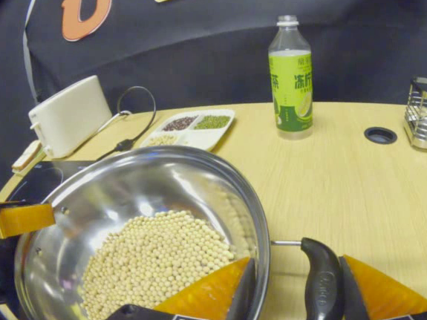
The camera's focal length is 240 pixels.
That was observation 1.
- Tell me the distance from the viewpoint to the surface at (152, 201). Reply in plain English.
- It's roughly 27.3 centimetres from the lens.
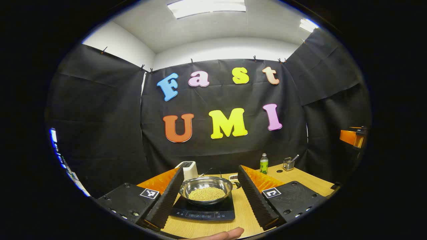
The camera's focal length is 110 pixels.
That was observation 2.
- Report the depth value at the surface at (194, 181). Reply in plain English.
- Somewhere near 52.1 centimetres.
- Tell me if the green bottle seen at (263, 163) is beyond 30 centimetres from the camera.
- yes
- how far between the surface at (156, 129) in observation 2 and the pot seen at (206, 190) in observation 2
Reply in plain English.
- The distance is about 79.5 centimetres.
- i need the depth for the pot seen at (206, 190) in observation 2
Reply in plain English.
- I'd say 48.1 centimetres.
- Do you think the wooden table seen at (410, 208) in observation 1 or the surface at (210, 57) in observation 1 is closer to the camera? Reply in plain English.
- The nearer one is the wooden table seen at (410, 208) in observation 1.
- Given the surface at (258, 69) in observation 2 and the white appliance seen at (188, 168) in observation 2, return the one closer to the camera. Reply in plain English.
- Closer: the white appliance seen at (188, 168) in observation 2
